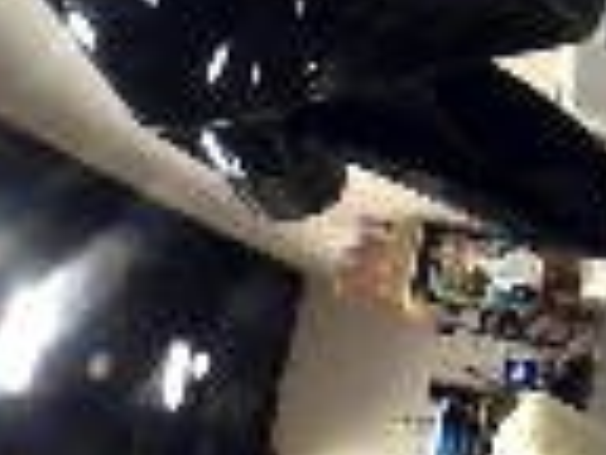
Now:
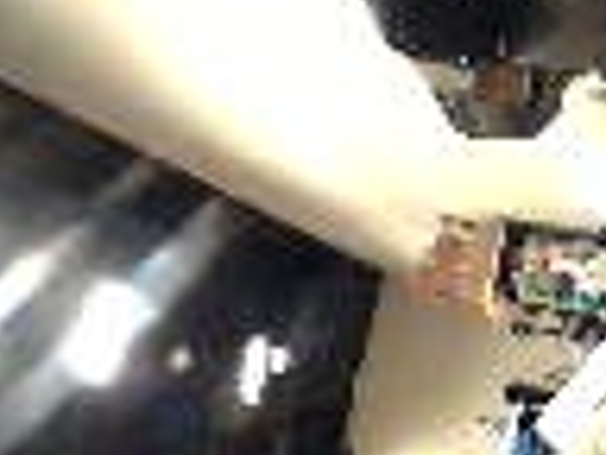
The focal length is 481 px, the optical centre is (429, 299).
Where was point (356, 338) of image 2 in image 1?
[279, 340]
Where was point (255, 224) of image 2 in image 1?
[178, 226]
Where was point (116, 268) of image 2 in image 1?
[38, 274]
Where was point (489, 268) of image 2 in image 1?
[407, 267]
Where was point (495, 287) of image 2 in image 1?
[413, 286]
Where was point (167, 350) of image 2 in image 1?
[87, 357]
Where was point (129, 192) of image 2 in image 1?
[54, 199]
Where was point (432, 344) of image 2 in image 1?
[353, 344]
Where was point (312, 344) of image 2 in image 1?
[234, 347]
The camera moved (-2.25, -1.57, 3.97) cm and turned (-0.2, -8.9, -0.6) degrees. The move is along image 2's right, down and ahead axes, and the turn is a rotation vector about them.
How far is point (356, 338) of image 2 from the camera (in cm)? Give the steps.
In image 1: (279, 340)
Lens distortion: small
Corrected for the turn = (279, 340) rotated by (0.2, 8.9, 0.6) degrees = (357, 336)
Shift in y = 336 - 338 = -2 px, too small to triangulate
Depth by eye: about 647.6 cm
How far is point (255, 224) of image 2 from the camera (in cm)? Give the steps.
In image 1: (178, 226)
Lens distortion: too large to triangulate
Depth by eye: about 442.3 cm
